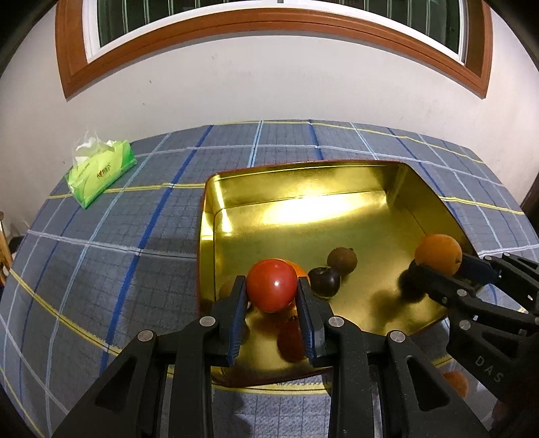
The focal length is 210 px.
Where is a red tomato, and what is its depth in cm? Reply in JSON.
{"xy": [272, 285], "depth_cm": 10.3}
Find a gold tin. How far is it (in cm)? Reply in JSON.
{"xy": [303, 192], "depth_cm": 23.0}
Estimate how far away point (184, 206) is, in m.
0.24
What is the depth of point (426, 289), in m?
0.11
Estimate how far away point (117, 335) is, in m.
0.13
